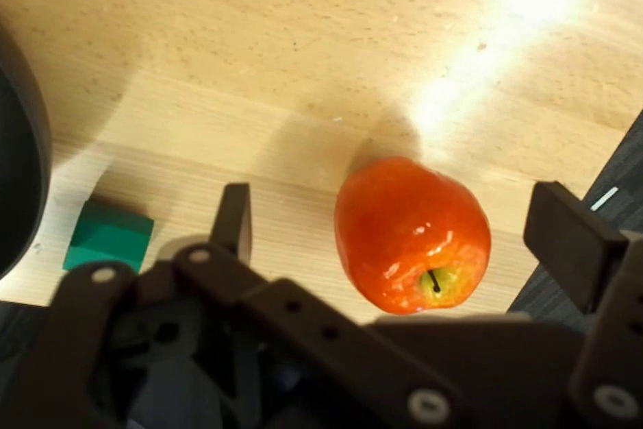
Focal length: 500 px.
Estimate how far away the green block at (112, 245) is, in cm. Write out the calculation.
True size ≈ 3.6 cm
Endpoints: (73, 234), (144, 254)
Apparent size = √((144 − 73)² + (254 − 234)²) = 74 px
Depth = focal length × true size / apparent size = 500 × 3.6 / 74 = 24.3 cm
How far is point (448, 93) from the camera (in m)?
0.282
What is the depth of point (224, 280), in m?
0.102
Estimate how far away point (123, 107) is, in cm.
26.0
